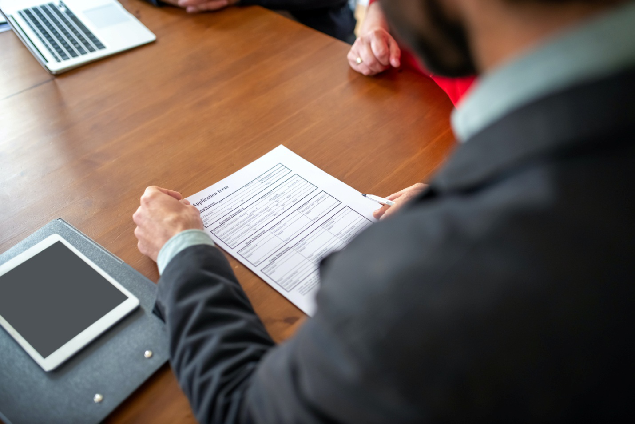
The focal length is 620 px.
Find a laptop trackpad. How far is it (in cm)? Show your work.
Location: (106, 16)
Edges: (84, 13), (129, 17)
Apparent size = √((129 - 84)² + (17 - 13)²) = 45 px
Actual size ≈ 10.9 cm
Distance from the camera = focal length × actual size / apparent size = 620 × 10.9 / 45 = 150.2 cm
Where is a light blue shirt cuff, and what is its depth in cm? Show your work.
Location: (181, 245)
Edges: (156, 259), (204, 231)
Apparent size = √((204 - 156)² + (259 - 231)²) = 56 px
Actual size ≈ 7.9 cm
Distance from the camera = focal length × actual size / apparent size = 620 × 7.9 / 56 = 87.5 cm
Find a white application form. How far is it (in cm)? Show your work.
Location: (283, 219)
Edges: (189, 196), (353, 236)
Apparent size = √((353 - 189)² + (236 - 196)²) = 169 px
Actual size ≈ 27.1 cm
Distance from the camera = focal length × actual size / apparent size = 620 × 27.1 / 169 = 99.4 cm
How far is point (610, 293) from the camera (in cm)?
55.8
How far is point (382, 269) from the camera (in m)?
0.580
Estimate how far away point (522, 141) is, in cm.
57.4
